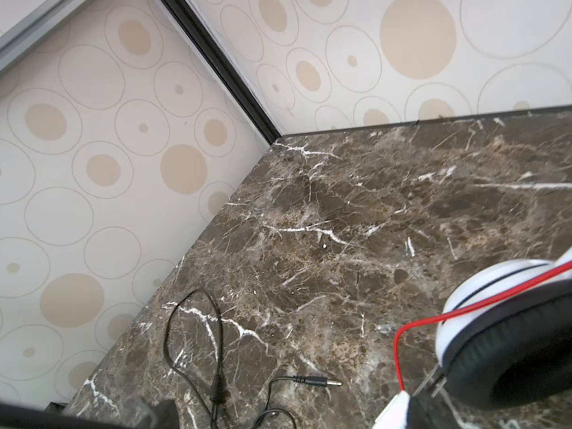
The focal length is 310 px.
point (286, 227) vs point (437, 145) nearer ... point (437, 145)
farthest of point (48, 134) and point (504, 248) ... point (48, 134)
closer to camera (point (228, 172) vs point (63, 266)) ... point (63, 266)
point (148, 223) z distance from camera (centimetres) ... 69
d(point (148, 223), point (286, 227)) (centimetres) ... 36
